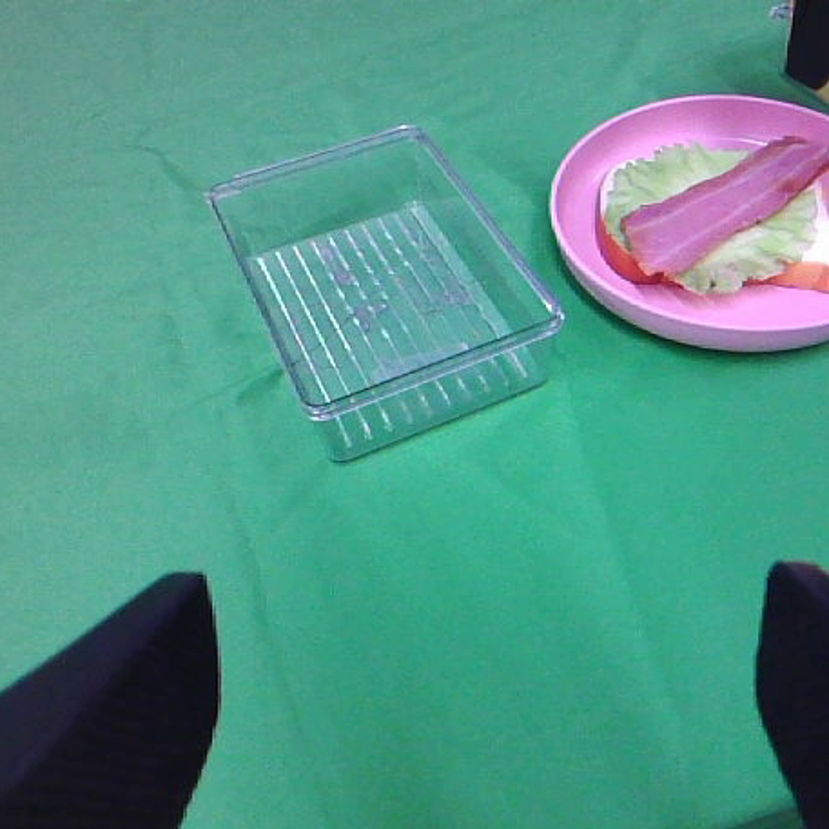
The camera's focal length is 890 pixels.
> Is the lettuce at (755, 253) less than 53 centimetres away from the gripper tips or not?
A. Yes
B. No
A. Yes
